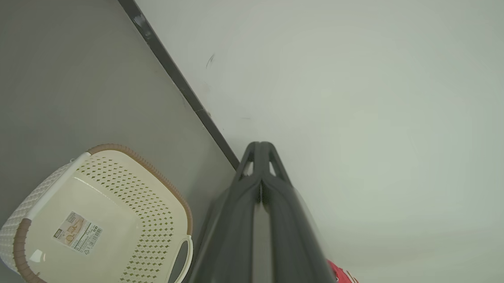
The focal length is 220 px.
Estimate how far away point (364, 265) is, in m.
1.50
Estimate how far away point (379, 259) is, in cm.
143.5
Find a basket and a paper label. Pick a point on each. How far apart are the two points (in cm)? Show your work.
Basket: at (98, 228), depth ≈ 48.6 cm
Paper label: at (79, 232), depth ≈ 44.8 cm
Offset in the image plane ≈ 1.7 cm
Depth offset = 48.6 − 44.8 = 3.8 cm
Straight-line distance = √(offset in the image plane² + depth offset²) = √(1.7² + 3.8²) = 4.2 cm
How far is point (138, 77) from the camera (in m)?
0.71
